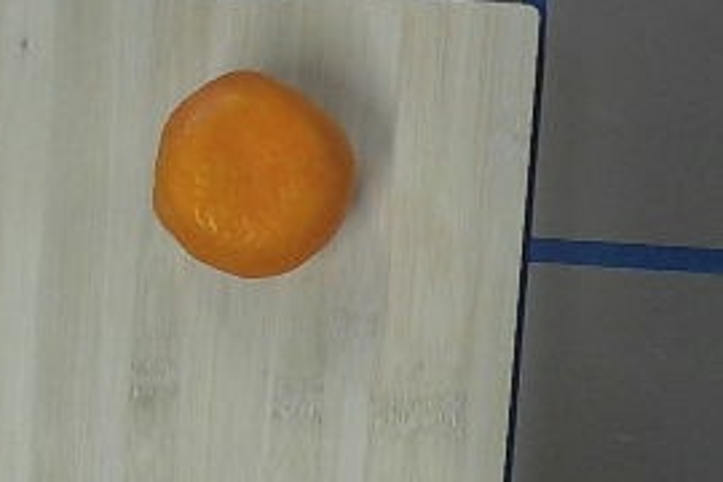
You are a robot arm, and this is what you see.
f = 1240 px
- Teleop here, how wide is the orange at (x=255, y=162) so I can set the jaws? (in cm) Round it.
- Maybe 7 centimeters.
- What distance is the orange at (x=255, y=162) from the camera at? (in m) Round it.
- It's 0.43 meters away.
